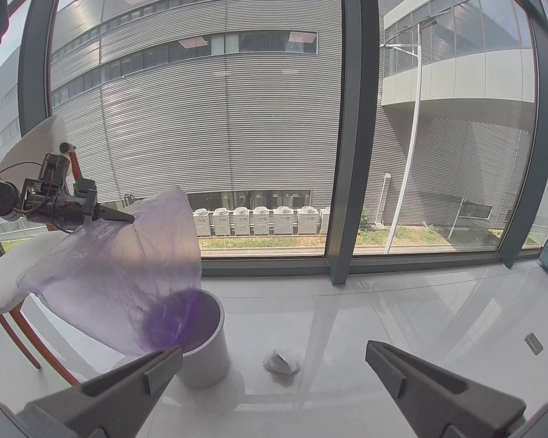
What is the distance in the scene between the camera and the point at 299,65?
0.67 metres

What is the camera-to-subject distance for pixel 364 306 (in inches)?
29.05

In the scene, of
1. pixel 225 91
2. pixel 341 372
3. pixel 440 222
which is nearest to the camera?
pixel 341 372

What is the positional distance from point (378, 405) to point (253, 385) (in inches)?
14.72

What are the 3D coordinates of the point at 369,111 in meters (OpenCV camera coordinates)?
(0.303, -0.356, 0.586)

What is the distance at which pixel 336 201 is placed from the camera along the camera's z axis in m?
0.84

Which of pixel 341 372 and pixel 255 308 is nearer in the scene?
pixel 341 372

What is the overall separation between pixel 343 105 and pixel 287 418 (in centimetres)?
103.6

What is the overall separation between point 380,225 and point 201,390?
1005mm

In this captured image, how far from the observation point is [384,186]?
2.810 ft

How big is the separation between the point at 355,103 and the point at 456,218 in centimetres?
89.5

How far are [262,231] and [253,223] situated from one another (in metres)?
0.06

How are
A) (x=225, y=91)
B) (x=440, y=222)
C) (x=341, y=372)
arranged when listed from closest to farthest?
(x=341, y=372), (x=225, y=91), (x=440, y=222)

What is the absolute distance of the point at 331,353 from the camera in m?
0.55

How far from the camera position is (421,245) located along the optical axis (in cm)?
97.0

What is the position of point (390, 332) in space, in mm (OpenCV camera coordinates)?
(440, 409, 607)

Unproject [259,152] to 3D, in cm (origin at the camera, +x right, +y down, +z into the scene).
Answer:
(-5.7, -27.2, 80.8)

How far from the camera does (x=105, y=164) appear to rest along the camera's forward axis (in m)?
0.78

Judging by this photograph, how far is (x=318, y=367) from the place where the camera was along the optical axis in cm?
50.8

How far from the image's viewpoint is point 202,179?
84.7 centimetres

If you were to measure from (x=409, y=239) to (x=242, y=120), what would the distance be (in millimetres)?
995

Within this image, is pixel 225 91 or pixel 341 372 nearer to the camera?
pixel 341 372

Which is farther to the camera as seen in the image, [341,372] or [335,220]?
[335,220]
